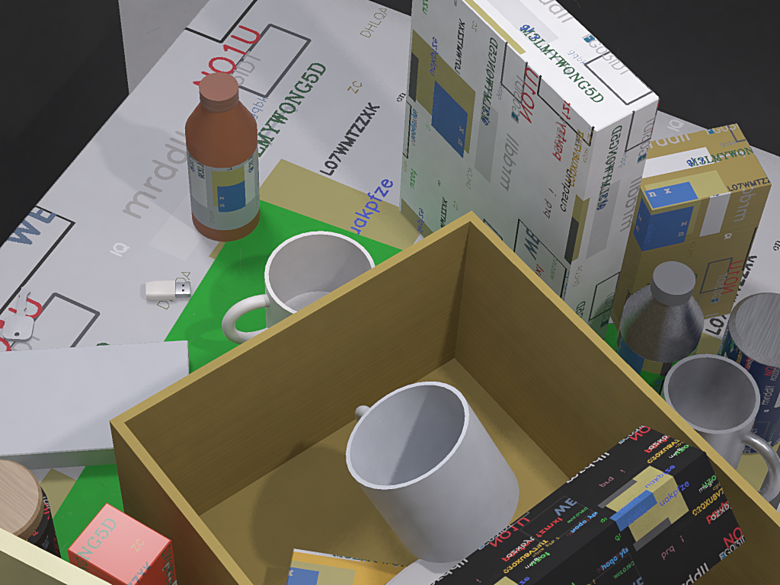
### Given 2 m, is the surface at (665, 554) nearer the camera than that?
Yes.

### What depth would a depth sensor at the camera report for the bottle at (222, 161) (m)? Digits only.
1.4

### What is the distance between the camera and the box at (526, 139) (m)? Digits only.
1.2

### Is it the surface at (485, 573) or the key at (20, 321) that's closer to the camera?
surface at (485, 573)

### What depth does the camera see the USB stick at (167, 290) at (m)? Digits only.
1.4

